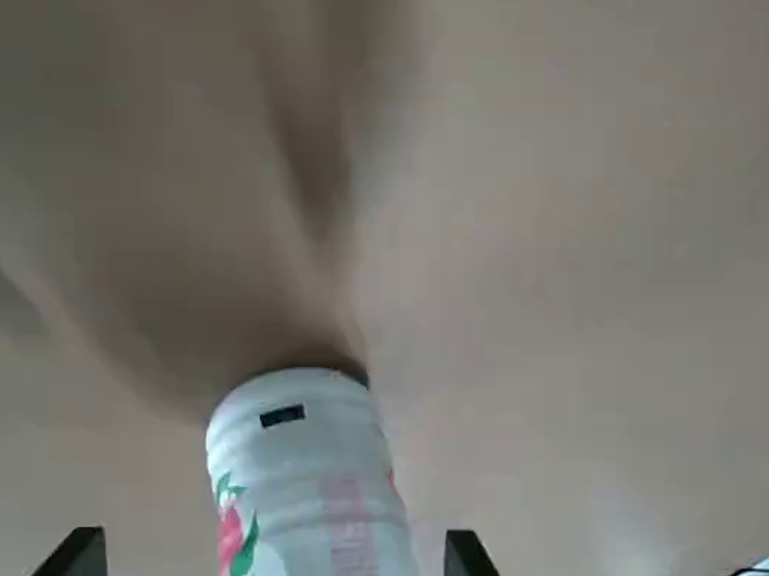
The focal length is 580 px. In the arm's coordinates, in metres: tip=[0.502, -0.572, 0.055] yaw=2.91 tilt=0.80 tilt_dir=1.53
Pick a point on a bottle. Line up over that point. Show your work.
Bottle: at (316, 550)
Where the gripper would land: (256, 388)
Offset right in the picture ≈ 0.009 m
Offset up in the picture ≈ -0.005 m
Picture right, in the arm's axes = (cos(yaw), sin(yaw)) = (cos(2.91), sin(2.91)) = (-0.973, 0.230)
Picture up, in the arm's axes = (-sin(yaw), cos(yaw)) = (-0.230, -0.973)
Move = offset right × picture right + offset up × picture up = 0.009 × (-0.973, 0.230) + (-0.005) × (-0.230, -0.973) = (-0.008, 0.007) m
Target = tip + move = (0.502, -0.572) + (-0.008, 0.007) = (0.494, -0.565) m
Length of the move = √((-0.008)² + 0.007²) = 0.011 m
Lined up to begin with (within 0.02 m)? 0.011 < 0.02, so yes
